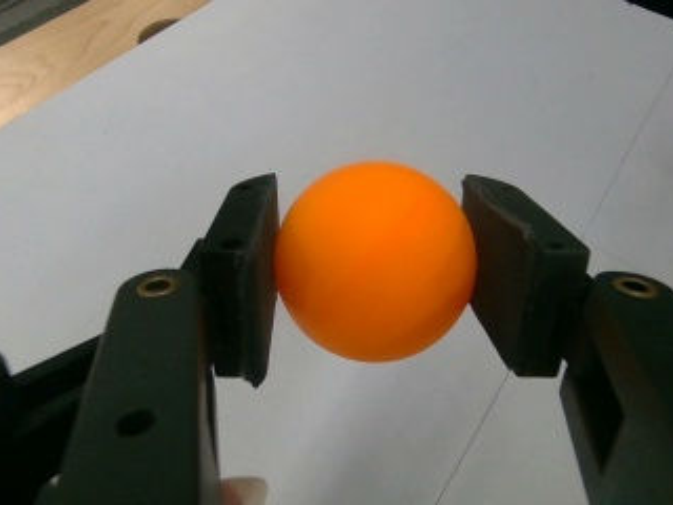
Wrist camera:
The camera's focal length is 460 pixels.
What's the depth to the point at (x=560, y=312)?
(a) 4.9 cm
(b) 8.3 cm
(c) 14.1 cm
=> b
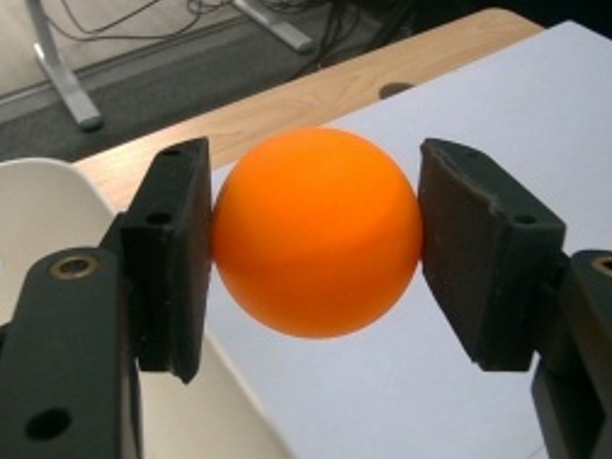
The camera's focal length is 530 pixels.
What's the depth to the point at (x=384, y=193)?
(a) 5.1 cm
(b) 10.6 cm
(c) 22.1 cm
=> b
